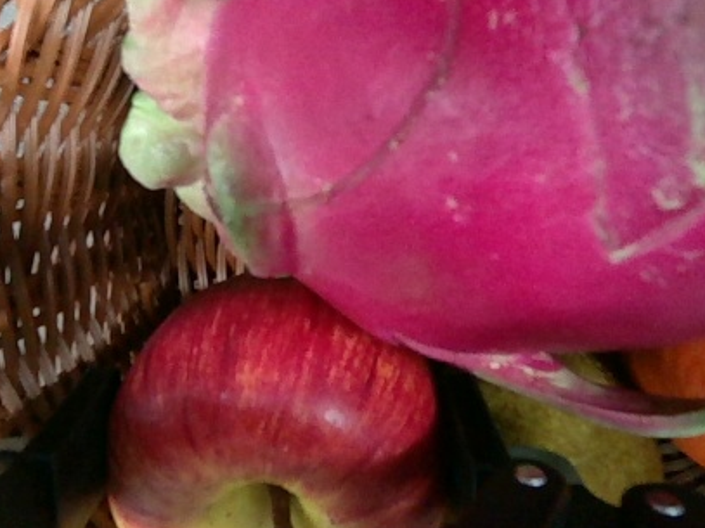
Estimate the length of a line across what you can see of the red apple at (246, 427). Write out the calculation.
Physical size ~ 6.2 cm
Edge pixels: (109, 427), (437, 427)
Size in pixels = 437 - 109 = 328 px
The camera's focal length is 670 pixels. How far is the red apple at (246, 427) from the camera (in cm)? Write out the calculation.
Depth = focal length * physical size / size in pixels = 670 * 6.2 / 328 = 12.7 cm
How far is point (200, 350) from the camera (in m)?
0.12
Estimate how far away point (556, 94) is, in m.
0.08
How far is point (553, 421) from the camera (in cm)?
14.1
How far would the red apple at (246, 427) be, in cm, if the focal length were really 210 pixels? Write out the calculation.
Depth = focal length * physical size / size in pixels = 210 * 6.2 / 328 = 4.0 cm
